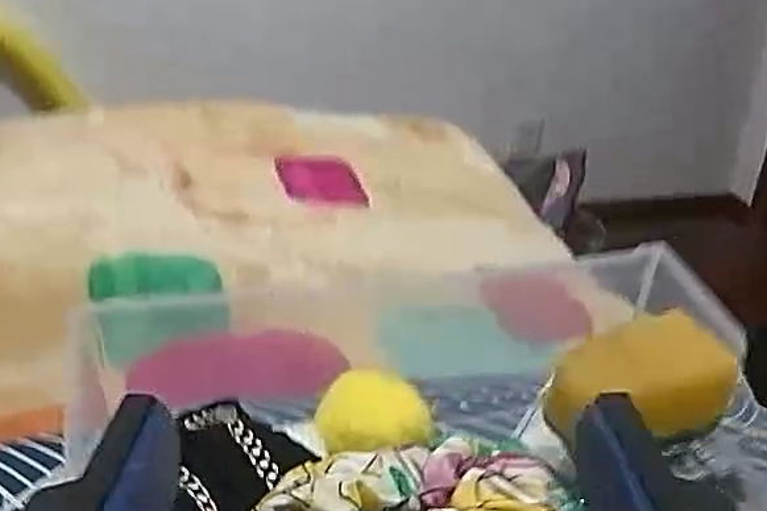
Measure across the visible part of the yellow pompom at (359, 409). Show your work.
True size ≈ 4.4 cm
Endpoints: (314, 414), (427, 403)
Size in the image = √((427 - 314)² + (414 - 403)²) = 114 px
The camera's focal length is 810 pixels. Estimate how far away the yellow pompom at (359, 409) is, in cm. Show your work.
Depth = focal length × true size / size in the image = 810 × 4.4 / 114 = 31.3 cm
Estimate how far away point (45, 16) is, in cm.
141.5
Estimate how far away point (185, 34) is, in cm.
154.6
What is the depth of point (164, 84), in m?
1.574
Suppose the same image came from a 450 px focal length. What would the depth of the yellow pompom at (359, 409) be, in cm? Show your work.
Depth = focal length × true size / size in the image = 450 × 4.4 / 114 = 17.4 cm
